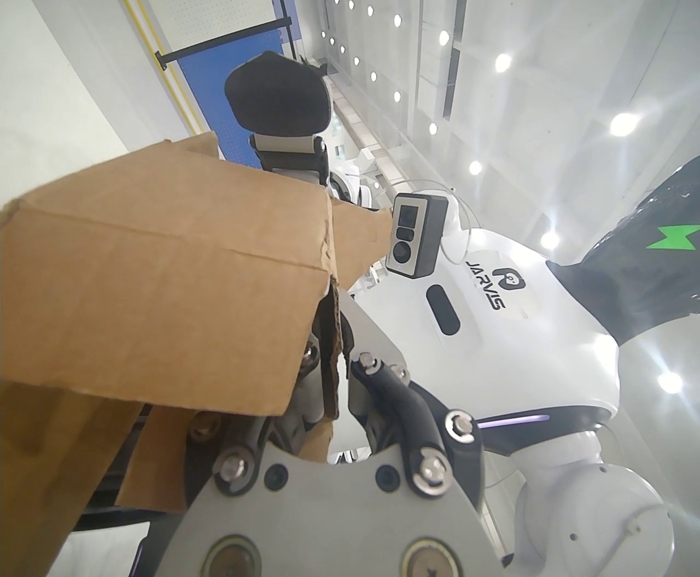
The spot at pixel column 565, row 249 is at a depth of 3.93 metres.
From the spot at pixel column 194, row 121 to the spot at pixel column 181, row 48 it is 0.58 metres.
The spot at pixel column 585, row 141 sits 3.10 metres from the camera.
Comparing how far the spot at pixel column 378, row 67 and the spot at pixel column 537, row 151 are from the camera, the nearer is the spot at pixel column 537, row 151.
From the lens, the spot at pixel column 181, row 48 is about 2.09 metres away.
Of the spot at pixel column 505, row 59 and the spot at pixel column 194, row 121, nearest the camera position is the spot at pixel column 194, row 121.
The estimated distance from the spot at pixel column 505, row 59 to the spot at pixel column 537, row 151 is 1.39 metres.
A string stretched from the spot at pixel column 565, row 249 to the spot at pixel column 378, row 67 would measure 5.27 metres.
